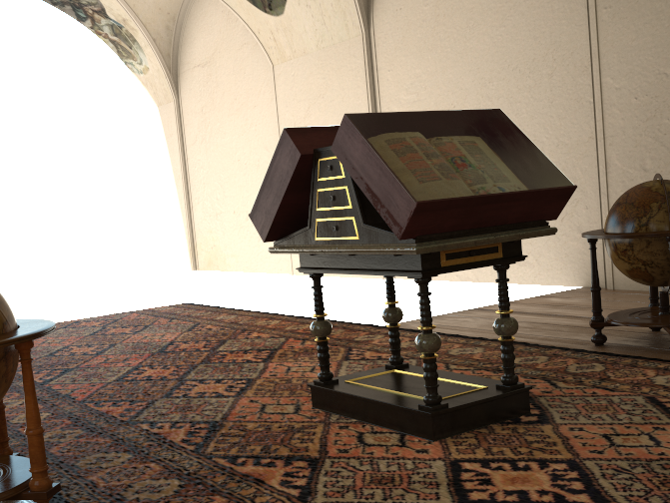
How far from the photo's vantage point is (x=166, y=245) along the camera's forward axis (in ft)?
75.6

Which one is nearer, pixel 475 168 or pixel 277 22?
pixel 475 168

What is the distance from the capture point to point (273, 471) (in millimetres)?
4835

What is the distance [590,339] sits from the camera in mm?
8043

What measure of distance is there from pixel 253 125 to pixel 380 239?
1393cm

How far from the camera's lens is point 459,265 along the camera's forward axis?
5.22m

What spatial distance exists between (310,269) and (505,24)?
7.68 metres

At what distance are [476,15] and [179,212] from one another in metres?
11.2

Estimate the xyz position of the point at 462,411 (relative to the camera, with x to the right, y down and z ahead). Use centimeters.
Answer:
(76, 96, 527)

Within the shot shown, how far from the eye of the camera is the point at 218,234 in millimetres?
20660

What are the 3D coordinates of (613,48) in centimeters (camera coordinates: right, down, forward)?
(339, -247, 1096)

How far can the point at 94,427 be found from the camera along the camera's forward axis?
6211 mm

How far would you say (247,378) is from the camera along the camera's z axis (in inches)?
295

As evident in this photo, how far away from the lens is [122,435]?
5906mm

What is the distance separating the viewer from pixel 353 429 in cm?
557

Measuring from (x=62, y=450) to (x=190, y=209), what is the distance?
16372mm

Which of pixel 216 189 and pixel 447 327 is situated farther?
pixel 216 189

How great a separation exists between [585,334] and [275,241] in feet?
11.8

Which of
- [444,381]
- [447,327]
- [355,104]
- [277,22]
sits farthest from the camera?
[277,22]

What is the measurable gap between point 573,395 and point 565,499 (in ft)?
6.49

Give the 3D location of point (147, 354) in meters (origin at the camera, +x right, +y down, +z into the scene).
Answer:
(-1.98, 1.09, 9.26)

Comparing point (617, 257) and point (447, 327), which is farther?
point (447, 327)

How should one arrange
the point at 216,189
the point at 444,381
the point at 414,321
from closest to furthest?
the point at 444,381 → the point at 414,321 → the point at 216,189
